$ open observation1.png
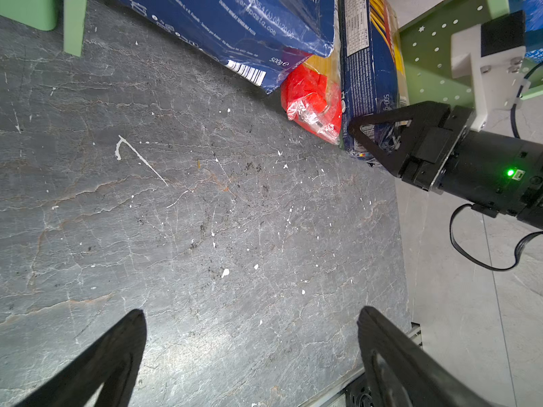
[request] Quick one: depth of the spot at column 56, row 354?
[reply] 18.1 centimetres
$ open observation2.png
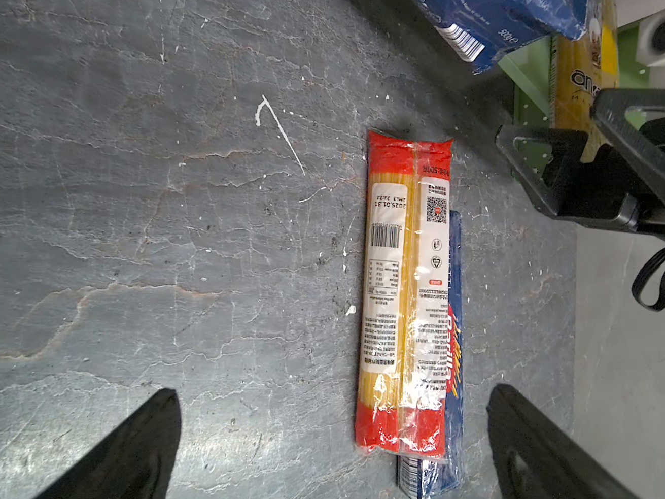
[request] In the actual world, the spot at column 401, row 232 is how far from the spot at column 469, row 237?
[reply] 18.9 centimetres
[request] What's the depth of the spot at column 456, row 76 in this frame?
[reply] 45.1 centimetres
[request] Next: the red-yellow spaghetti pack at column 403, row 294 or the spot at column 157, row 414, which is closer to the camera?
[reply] the spot at column 157, row 414
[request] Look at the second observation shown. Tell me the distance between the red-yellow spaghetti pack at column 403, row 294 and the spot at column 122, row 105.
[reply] 25.9 centimetres
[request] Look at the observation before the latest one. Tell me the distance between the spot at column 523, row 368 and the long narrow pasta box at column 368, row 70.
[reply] 75.7 centimetres
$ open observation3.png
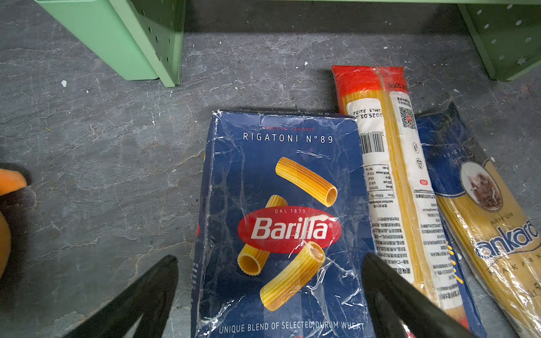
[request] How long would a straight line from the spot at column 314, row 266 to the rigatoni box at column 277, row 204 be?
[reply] 5.5 centimetres
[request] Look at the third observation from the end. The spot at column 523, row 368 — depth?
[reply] 59.2 centimetres
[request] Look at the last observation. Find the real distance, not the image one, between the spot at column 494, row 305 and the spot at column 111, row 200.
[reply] 44.5 centimetres
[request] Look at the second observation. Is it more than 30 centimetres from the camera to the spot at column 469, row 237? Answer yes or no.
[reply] yes
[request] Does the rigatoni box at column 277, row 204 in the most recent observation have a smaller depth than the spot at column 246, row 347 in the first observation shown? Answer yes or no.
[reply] yes
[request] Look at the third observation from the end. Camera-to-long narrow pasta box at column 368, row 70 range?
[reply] 26.3 centimetres
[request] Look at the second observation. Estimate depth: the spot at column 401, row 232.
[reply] 32.1 centimetres
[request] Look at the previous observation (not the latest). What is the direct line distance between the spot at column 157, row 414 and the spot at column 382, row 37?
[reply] 38.6 centimetres
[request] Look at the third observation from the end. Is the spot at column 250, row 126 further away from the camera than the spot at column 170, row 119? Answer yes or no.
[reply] yes
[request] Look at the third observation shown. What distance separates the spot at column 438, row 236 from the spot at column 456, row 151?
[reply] 12.3 centimetres
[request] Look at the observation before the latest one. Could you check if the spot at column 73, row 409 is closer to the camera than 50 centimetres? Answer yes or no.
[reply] yes
